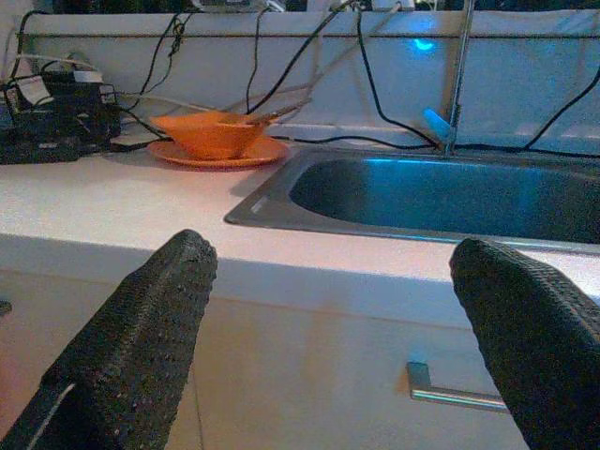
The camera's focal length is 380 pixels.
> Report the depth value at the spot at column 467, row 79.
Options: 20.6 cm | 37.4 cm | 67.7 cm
67.7 cm
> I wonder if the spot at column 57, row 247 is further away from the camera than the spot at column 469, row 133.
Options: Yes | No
No
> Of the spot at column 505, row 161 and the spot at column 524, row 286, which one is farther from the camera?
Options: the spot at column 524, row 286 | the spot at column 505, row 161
the spot at column 505, row 161
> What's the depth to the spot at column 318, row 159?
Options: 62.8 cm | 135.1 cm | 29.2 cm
62.8 cm
